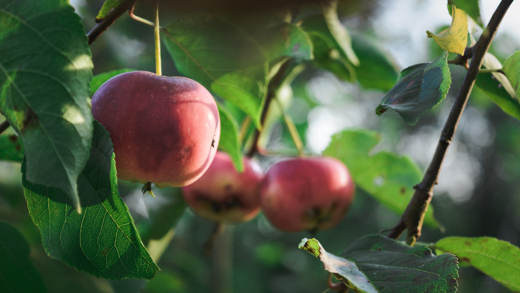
Input: the blurred apple at pixel 306,194 further than 14 centimetres from cam
(Y/N)
Output: Y
Input: Work out how far the ripe red apple on branch at pixel 158,126 is from the camera's viewpoint. Report lengths in cm. Digits only.
Output: 15.1
Input: Find the depth of the spot at pixel 288,216. Report lengths in cm. Digits only.
Output: 26.1
Input: Need depth of the green leaf at pixel 96,222 from the camera. Report lengths in cm. Digits only.
Output: 14.6
Input: how far away is the spot at pixel 128,247 from the camera in this shot
Report lengths in cm. Digits only.
Output: 14.5
Input: Find the distance between the spot at pixel 10,30 and the camera. Report lengths in cm. Digits only.
Output: 13.0
Input: How far off is the spot at pixel 71,110 from whoever took this picture (cm)? Digits only.
Output: 12.4
Input: How far is the green leaf at pixel 96,222 to the ripe red apple on branch at pixel 158,126 (cm)? Digits only.
Output: 3.7
